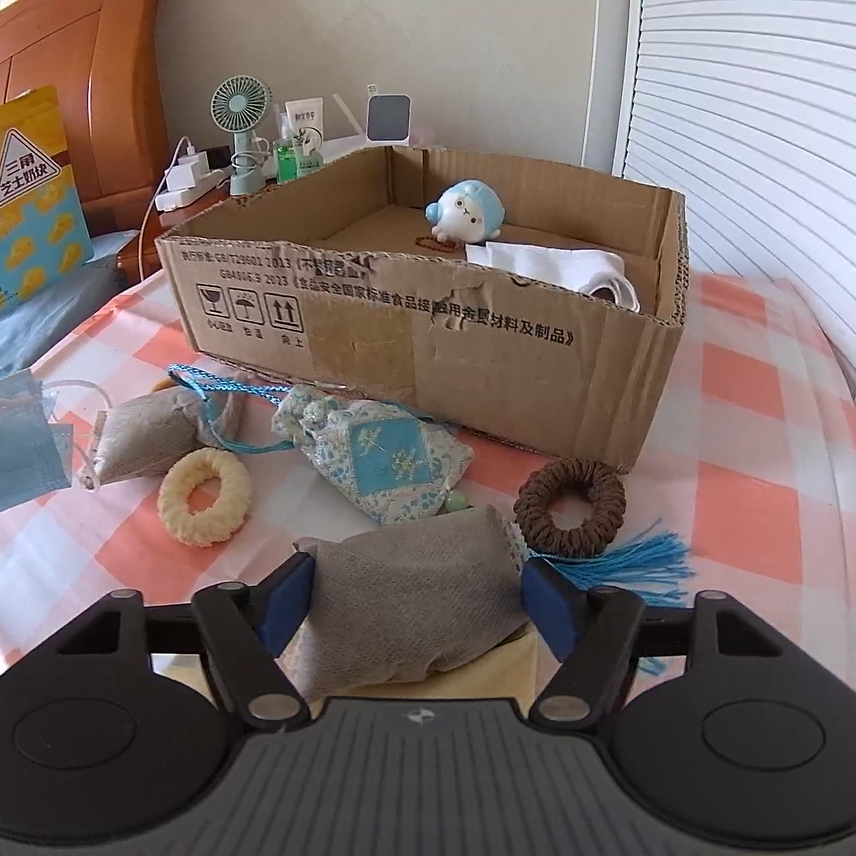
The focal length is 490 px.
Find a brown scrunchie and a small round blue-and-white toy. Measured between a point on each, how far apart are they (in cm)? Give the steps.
Brown scrunchie: at (596, 479), depth ≈ 18.1 cm
Small round blue-and-white toy: at (468, 212), depth ≈ 30.2 cm
Difference across the image ≈ 17.5 cm
Depth difference = 30.2 − 18.1 = 12.1 cm
Total distance = √(difference across the image² + depth difference²) = √(17.5² + 12.1²) = 21.3 cm
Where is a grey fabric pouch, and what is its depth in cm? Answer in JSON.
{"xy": [417, 598], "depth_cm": 14.1}
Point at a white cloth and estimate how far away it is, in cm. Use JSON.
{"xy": [588, 272], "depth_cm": 25.3}
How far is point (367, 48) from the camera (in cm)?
66.9
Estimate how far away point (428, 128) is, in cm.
79.1
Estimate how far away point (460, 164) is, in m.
0.352
